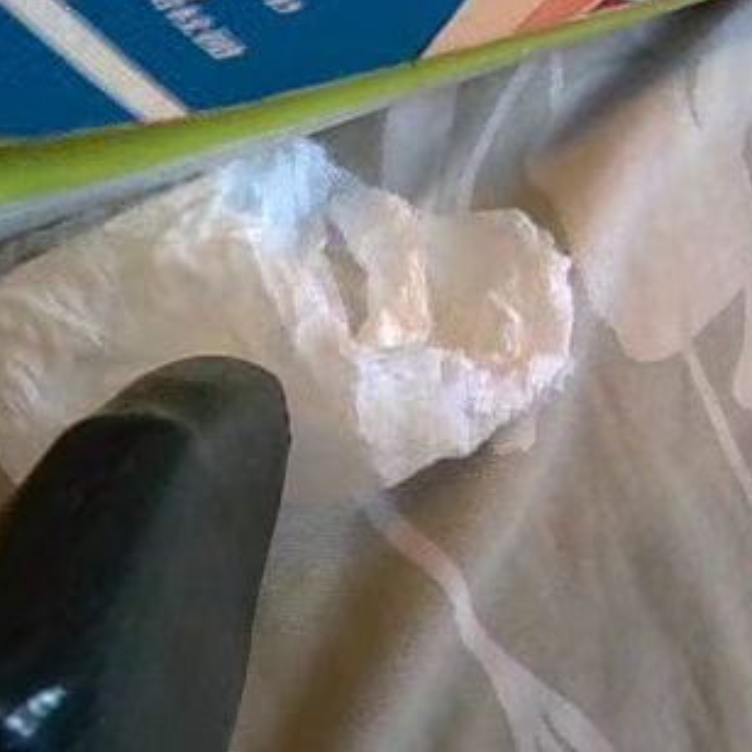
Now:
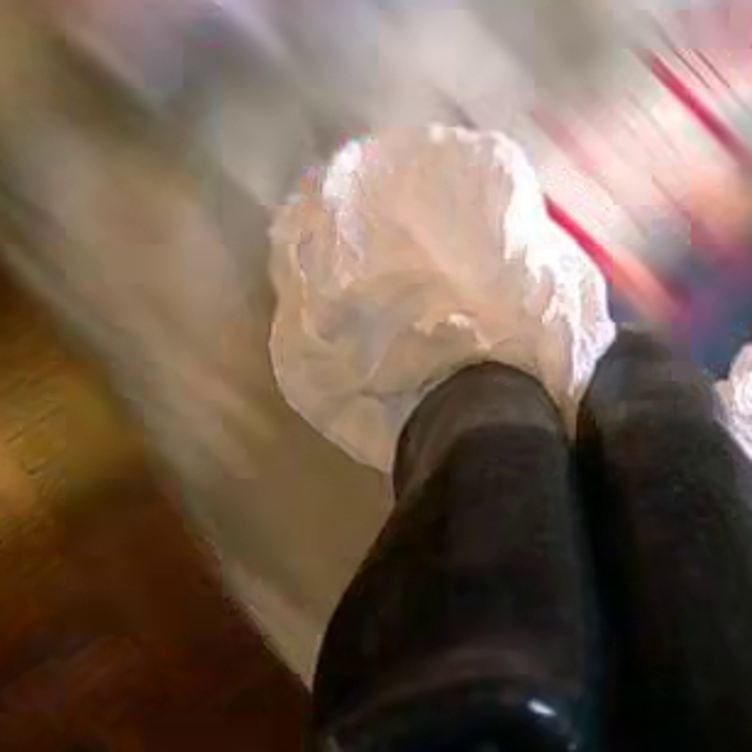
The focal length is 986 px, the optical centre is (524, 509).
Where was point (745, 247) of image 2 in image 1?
out of view
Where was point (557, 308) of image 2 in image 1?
moved
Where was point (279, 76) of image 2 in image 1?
out of view
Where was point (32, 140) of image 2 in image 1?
out of view
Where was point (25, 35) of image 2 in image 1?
out of view
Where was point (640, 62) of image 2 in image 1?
out of view
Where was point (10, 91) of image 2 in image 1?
out of view
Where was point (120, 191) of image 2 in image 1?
out of view
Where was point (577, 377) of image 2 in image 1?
moved
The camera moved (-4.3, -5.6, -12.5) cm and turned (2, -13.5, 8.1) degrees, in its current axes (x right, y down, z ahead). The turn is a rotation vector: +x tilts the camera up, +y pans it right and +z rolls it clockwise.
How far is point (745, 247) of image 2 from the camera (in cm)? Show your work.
Same point in image 1: out of view, so can't triangulate
Depth by eye ≈ 22.4 cm
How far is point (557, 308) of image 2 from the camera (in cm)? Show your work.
Same point in image 1: it moved, so can't triangulate
Depth by eye ≈ 9.8 cm
